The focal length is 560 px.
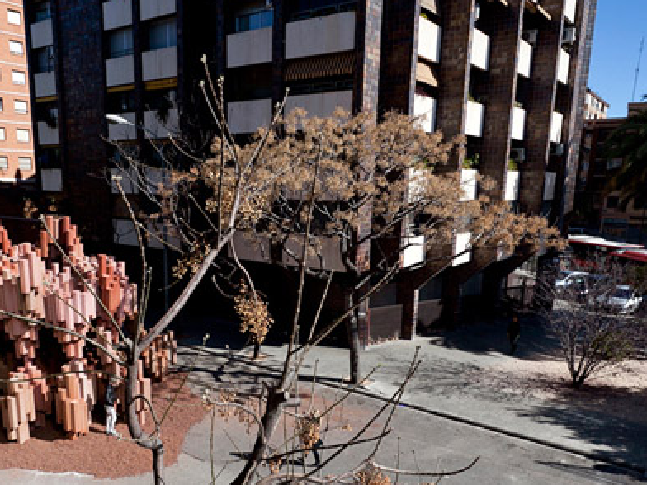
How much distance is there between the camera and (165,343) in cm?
1601

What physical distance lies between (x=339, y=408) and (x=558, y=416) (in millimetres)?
5547

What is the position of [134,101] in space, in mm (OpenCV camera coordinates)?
(-8140, -5980, 23951)

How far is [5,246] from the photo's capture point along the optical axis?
15.7 meters

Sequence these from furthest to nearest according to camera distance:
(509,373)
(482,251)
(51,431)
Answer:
1. (482,251)
2. (509,373)
3. (51,431)

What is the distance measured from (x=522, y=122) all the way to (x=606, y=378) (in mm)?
11852

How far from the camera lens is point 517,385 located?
16972 mm

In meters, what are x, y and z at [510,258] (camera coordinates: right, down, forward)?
(8.31, 0.81, 26.15)

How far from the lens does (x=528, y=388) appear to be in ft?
54.8

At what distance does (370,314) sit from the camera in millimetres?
20228

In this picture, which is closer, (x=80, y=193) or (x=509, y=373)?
(x=509, y=373)

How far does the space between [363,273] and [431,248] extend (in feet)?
15.1

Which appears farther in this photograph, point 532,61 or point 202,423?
point 532,61

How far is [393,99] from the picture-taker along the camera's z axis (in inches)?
764

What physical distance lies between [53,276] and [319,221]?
29.2 ft

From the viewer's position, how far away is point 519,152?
998 inches

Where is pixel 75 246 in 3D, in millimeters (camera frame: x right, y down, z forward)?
(-6760, 122, 14677)

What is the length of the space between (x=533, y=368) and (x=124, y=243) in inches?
697

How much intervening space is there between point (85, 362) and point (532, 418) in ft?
36.2

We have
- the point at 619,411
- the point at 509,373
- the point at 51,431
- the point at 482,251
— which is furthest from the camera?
the point at 482,251

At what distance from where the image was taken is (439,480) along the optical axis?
1054 centimetres

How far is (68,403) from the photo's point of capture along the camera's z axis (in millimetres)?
11543

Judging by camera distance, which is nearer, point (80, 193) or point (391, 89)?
point (391, 89)
